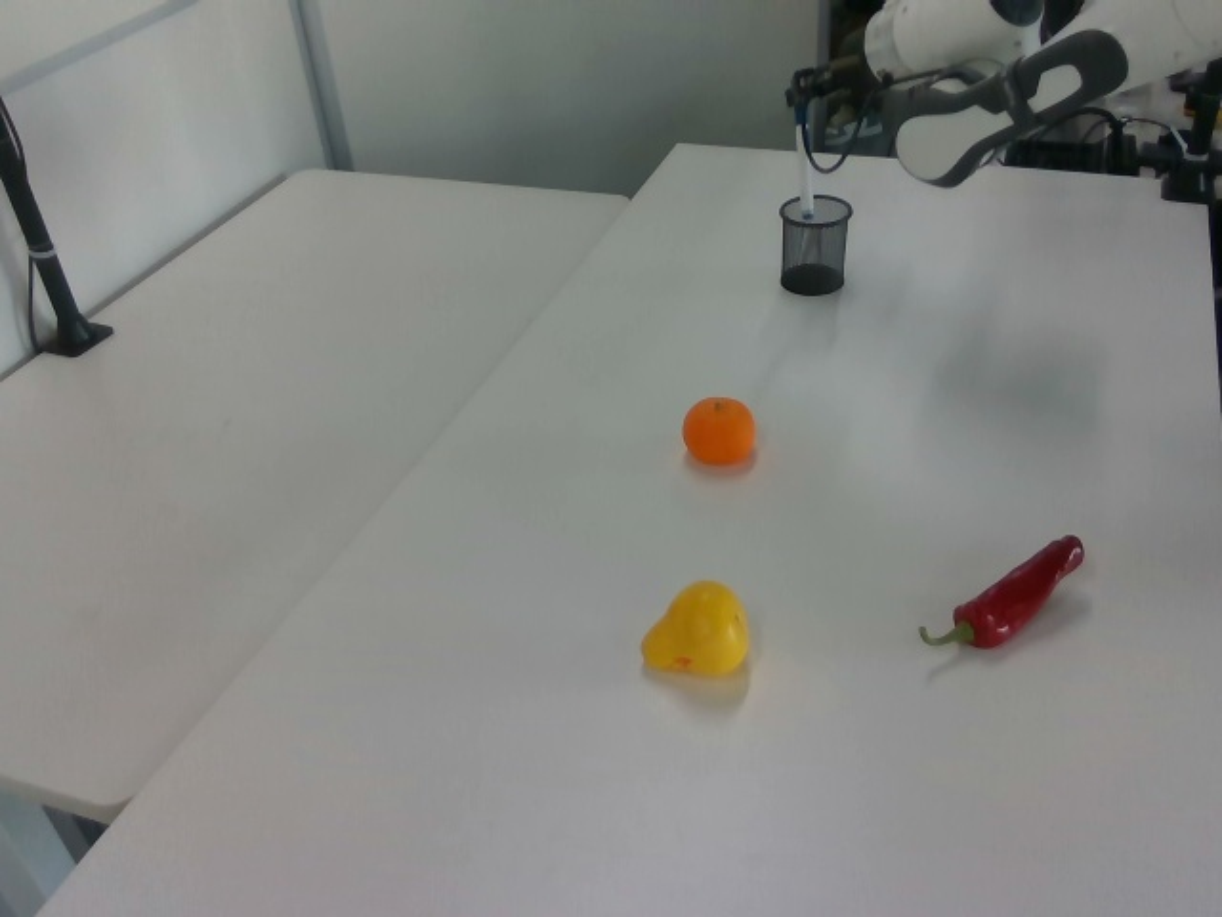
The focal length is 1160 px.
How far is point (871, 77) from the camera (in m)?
1.27
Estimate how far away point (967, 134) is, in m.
1.11
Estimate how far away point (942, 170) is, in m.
1.15
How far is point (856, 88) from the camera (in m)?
1.30
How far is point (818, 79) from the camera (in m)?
1.33
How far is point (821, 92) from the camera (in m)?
1.37
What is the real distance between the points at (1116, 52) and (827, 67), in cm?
38.9
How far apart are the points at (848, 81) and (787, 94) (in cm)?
12.8
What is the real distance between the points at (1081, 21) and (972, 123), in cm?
13.1
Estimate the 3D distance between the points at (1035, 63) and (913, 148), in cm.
15.0
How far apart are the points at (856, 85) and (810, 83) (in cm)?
5.6
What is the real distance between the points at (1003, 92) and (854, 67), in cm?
25.3
